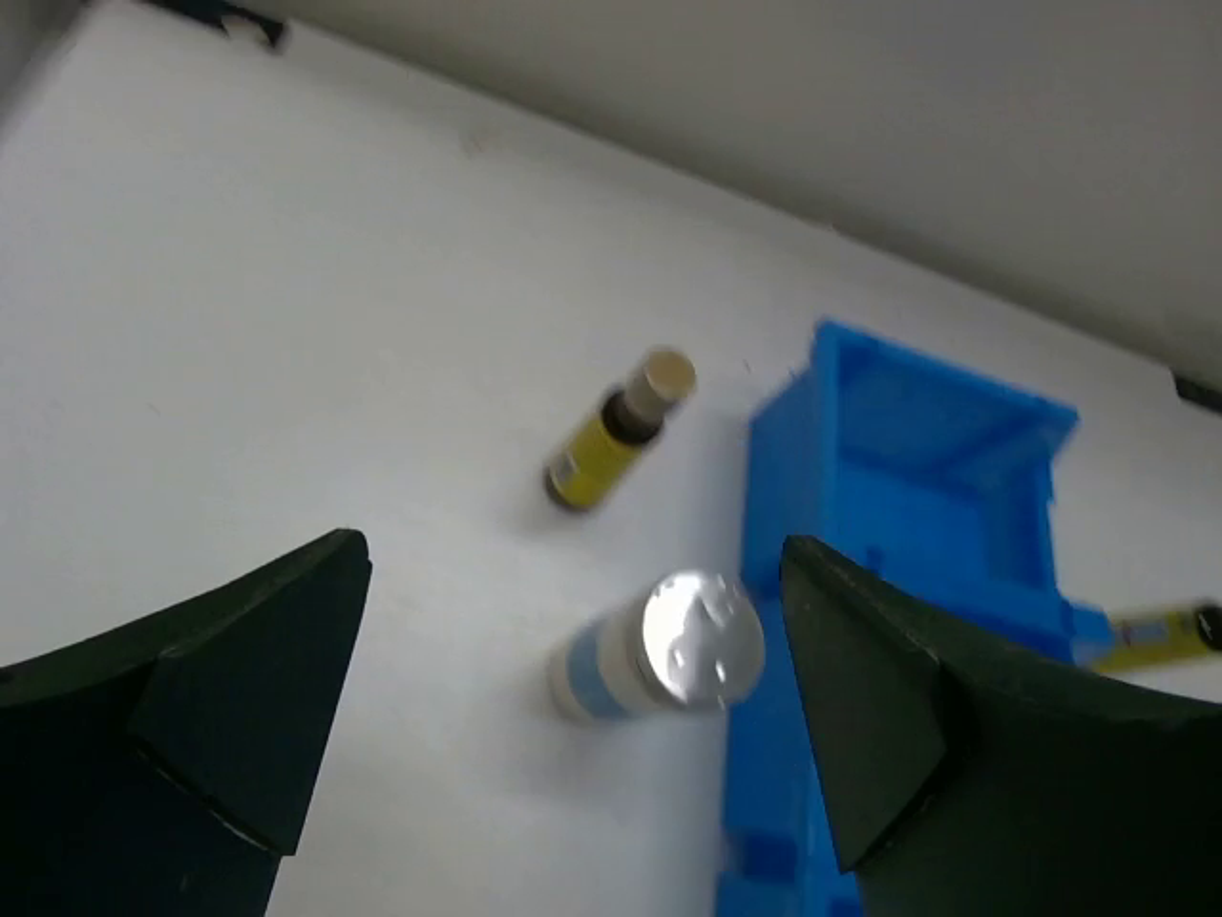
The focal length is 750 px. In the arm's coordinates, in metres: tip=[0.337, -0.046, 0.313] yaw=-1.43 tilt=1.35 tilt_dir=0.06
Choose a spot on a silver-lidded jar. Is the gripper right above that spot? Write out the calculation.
Silver-lidded jar: pixel (680, 648)
Spot straight below the gripper: (396, 722)
Offset right in the image ≈ 0.097 m
Offset up in the image ≈ 0.018 m
Image right, in the arm's axes = (cos(yaw), sin(yaw)) = (cos(-1.43), sin(-1.43)) = (0.140, -0.990)
Image up, in the arm's axes = (-sin(yaw), cos(yaw)) = (0.990, 0.140)
Move = offset right × image right + offset up × image up = 0.097 × (0.140, -0.990) + 0.018 × (0.990, 0.140) = (0.031, -0.094) m
Target = tip + move = (0.337, -0.046) + (0.031, -0.094) = (0.368, -0.140) m
Length of the move = √(0.031² + (-0.094)²) = 0.099 m
Lined up (within 0.02 m)? 0.099 ≥ 0.02, so no
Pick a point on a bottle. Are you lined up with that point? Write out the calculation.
Bottle: pixel (613, 438)
Spot straight below the gripper: (396, 722)
Offset right in the image ≈ 0.087 m
Offset up in the image ≈ 0.139 m
Image right, in the arm's axes = (cos(yaw), sin(yaw)) = (cos(-1.43), sin(-1.43)) = (0.140, -0.990)
Image up, in the arm's axes = (-sin(yaw), cos(yaw)) = (0.990, 0.140)
Move = offset right × image right + offset up × image up = 0.087 × (0.140, -0.990) + 0.139 × (0.990, 0.140) = (0.150, -0.067) m
Target = tip + move = (0.337, -0.046) + (0.150, -0.067) = (0.487, -0.113) m
Length of the move = √(0.150² + (-0.067)²) = 0.164 m
Lined up (within 0.02 m)? 0.164 ≥ 0.02, so no
